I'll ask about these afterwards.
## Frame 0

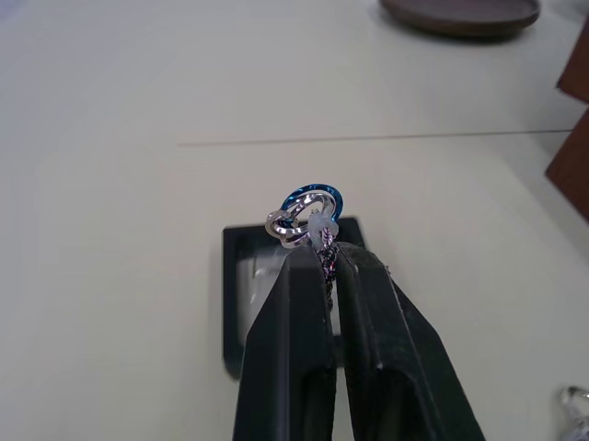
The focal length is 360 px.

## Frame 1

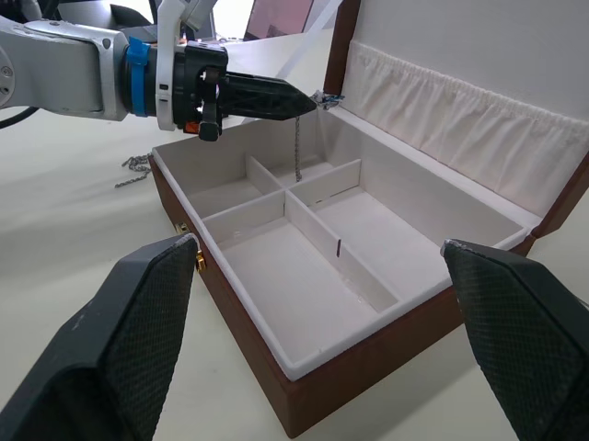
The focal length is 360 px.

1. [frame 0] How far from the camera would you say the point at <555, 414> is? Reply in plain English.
Around 5.7in.
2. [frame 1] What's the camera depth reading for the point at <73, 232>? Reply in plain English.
I'd estimate 11.7in.
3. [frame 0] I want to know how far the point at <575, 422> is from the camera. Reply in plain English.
Estimated at 5.6in.
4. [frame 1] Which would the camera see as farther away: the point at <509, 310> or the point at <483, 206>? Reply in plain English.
The point at <483, 206> is more distant.
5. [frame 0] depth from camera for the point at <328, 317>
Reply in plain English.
2.6in or so.
